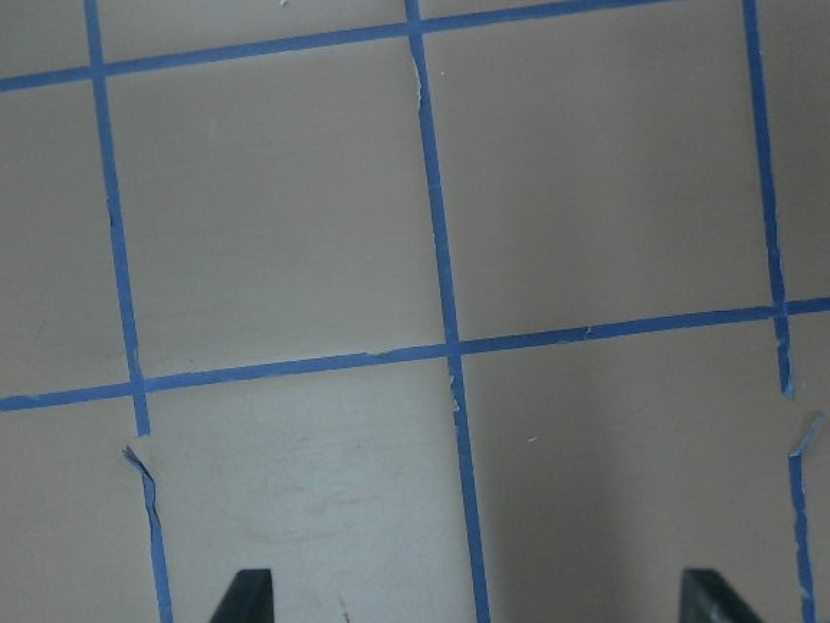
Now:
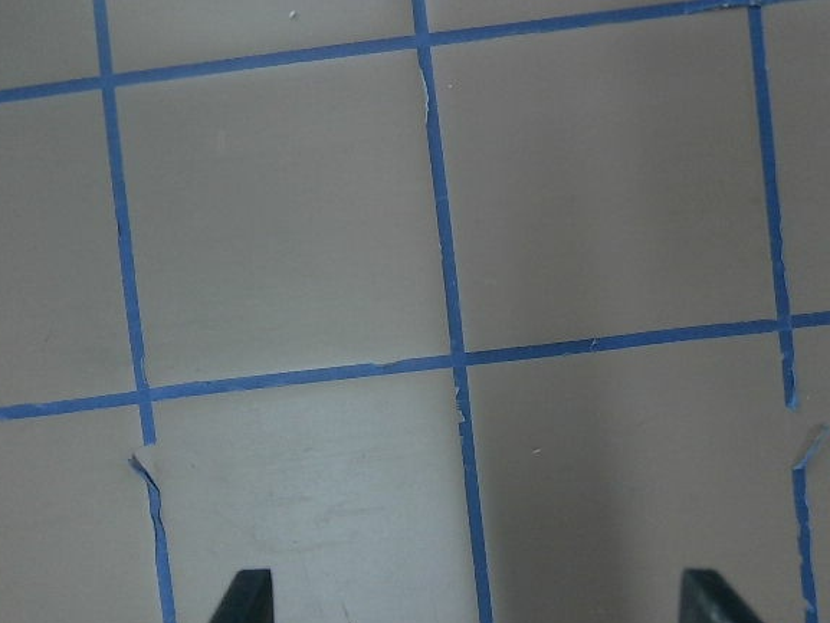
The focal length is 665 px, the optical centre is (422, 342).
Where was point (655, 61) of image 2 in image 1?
[649, 46]
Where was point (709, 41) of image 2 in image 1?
[703, 25]
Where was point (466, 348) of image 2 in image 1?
[461, 337]
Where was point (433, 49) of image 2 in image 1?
[425, 36]
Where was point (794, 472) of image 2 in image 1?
[790, 459]
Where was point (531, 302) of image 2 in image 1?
[525, 291]
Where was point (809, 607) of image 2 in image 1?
[805, 595]
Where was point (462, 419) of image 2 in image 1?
[457, 408]
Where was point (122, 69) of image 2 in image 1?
[113, 59]
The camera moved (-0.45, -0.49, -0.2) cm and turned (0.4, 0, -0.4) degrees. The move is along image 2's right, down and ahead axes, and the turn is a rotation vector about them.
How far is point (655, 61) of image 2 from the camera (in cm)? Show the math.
Match in image 1: (649, 46)
Lens distortion: small
Corrected for the turn = (649, 46) rotated by (-0.4, 0, 0.4) degrees = (650, 53)
Shift in y = 53 − 61 = -8 px, too small to triangulate
Depth ≈ 48.9 cm
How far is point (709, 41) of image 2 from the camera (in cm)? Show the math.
Match in image 1: (703, 25)
Lens distortion: small
Corrected for the turn = (703, 25) rotated by (-0.4, 0, 0.4) degrees = (704, 33)
Shift in y = 33 − 41 = -8 px, too small to triangulate
Depth ≈ 48.7 cm
